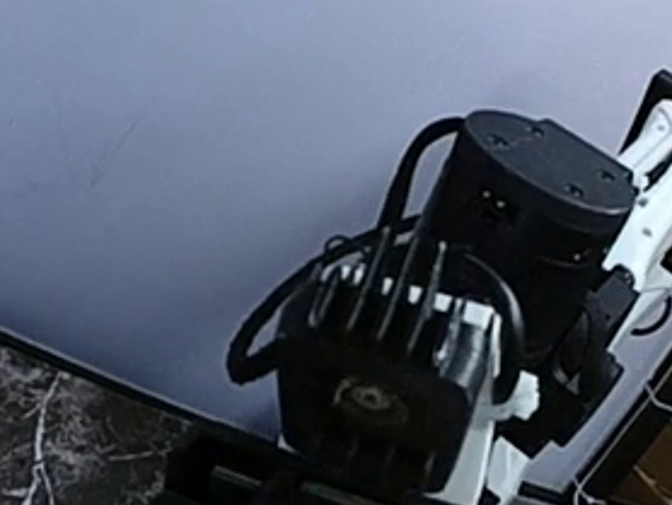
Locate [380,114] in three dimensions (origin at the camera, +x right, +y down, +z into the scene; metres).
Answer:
(0.036, -0.108, 0.646)

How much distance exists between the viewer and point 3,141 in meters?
0.65

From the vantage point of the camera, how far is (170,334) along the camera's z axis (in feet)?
2.41

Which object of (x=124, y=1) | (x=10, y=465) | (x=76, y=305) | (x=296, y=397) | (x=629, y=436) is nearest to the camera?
(x=296, y=397)

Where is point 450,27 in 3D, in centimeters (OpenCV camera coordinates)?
(8.9, -17.0, 61.5)

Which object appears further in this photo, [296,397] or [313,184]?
[313,184]

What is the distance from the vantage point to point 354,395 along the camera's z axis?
5.94 inches

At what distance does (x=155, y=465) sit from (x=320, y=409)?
19.67 inches

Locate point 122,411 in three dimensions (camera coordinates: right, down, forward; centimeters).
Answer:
(-17.2, 13.2, 65.5)

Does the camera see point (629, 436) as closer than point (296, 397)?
No

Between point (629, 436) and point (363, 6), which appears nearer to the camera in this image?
point (363, 6)

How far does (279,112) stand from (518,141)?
1.375ft

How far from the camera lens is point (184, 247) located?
69.6cm

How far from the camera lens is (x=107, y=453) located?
1.993ft

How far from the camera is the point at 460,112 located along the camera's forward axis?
645 mm

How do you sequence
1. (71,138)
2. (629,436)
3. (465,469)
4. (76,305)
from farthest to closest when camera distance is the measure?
(629,436) → (76,305) → (71,138) → (465,469)

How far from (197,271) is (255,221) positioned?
2.79 inches

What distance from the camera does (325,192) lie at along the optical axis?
673 mm

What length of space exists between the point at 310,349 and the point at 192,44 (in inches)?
20.48

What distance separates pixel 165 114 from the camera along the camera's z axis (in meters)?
0.64

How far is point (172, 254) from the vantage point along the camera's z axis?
27.52 inches

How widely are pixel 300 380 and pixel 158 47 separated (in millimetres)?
516

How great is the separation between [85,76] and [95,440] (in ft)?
0.94
